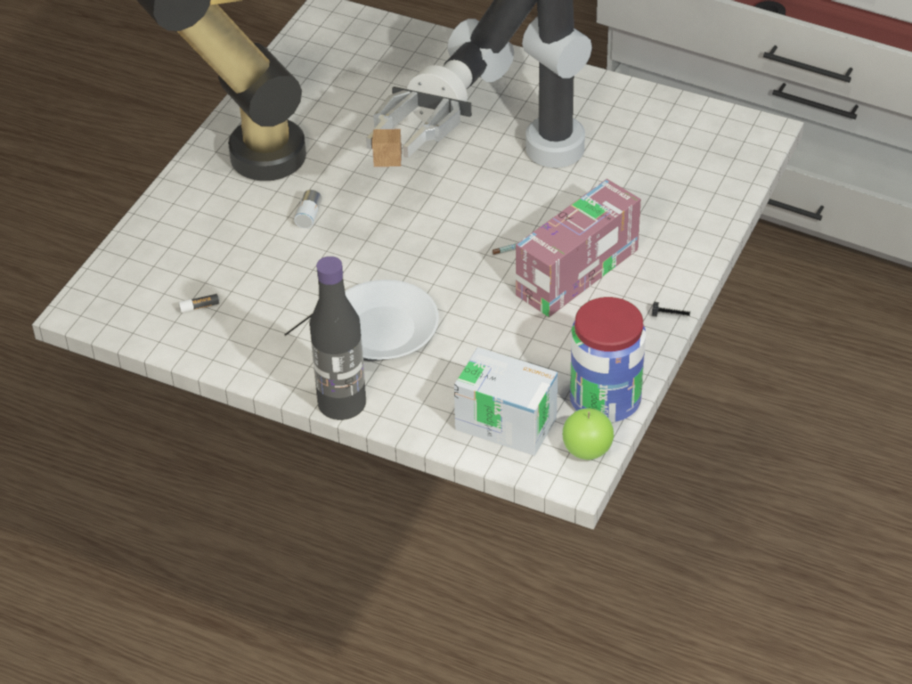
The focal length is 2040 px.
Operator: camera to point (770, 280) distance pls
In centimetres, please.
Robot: 397 cm
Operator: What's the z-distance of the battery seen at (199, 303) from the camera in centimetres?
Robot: 260 cm
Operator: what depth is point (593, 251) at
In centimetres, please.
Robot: 258 cm
